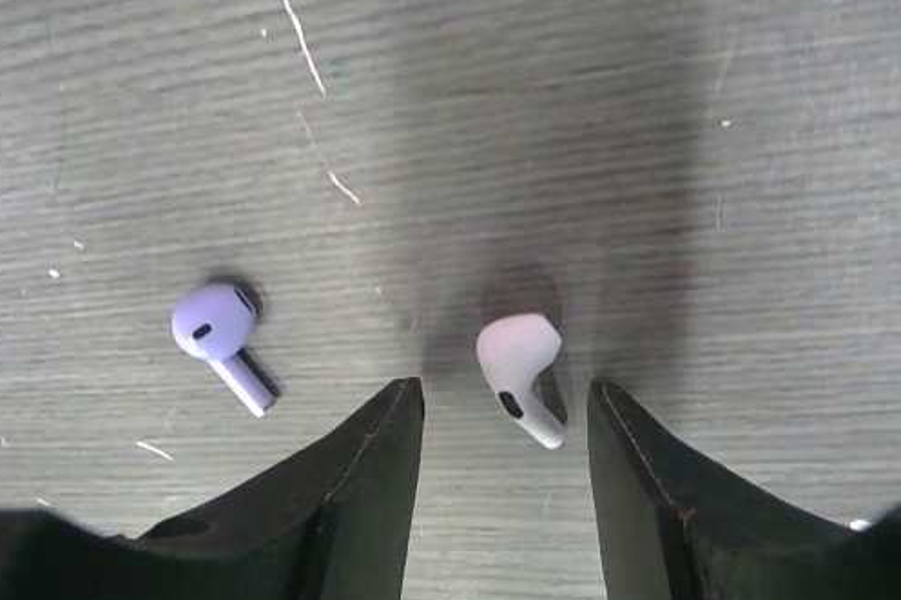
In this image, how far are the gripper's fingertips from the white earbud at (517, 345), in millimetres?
17 mm
